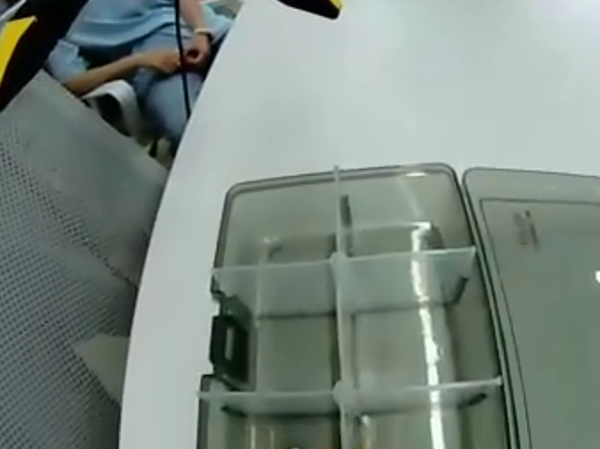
Query: Is the camera closer to point (476, 220) than to the box wall near (210, 385)? (Y/N)
Result: N.
Query: Is the camera closer to point (391, 48) than to point (320, 377)? (Y/N)
Result: N.
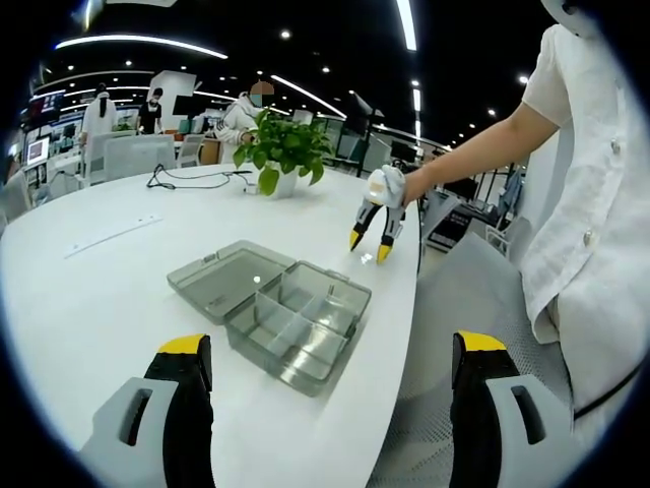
Query: Is the camera closer to the box near (298, 320) than to the potted plant near (281, 153)? (Y/N)
Result: Y.
Query: Is the camera closer to point (486, 103) than to point (438, 309)? (Y/N)
Result: N.
